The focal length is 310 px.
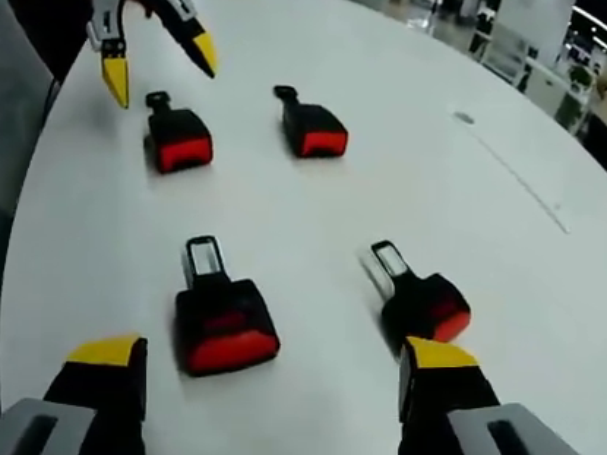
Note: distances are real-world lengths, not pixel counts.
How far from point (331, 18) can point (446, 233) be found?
33.05 inches

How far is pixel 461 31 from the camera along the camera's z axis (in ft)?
14.307

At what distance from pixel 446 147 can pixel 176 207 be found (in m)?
0.342

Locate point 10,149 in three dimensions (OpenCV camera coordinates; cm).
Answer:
(-41.5, -9.9, 28.6)

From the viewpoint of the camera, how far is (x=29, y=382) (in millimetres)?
114

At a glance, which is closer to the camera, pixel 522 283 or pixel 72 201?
pixel 72 201

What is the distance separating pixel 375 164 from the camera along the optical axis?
1.028 ft

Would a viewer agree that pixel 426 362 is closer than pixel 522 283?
Yes

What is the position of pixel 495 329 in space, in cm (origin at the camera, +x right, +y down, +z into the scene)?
(15.9, 8.7, 21.1)

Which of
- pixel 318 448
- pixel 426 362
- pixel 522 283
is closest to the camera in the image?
pixel 426 362

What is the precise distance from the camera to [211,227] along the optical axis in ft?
0.732

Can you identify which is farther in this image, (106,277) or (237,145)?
(237,145)

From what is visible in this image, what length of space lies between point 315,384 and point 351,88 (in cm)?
41.0

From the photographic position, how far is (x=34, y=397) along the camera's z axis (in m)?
0.110

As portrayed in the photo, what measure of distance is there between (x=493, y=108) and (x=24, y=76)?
0.873 meters

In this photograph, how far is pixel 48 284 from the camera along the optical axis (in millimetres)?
158

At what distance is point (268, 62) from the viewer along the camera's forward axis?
45.2 cm

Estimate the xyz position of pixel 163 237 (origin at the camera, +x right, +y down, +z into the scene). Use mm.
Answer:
(-100, 9, 208)

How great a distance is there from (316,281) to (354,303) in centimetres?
3.0

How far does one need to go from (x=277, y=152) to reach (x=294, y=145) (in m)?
0.019

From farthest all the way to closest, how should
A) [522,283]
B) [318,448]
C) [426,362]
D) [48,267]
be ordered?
[522,283] → [48,267] → [318,448] → [426,362]

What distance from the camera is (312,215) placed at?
0.824 ft

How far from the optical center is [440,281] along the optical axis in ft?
0.629
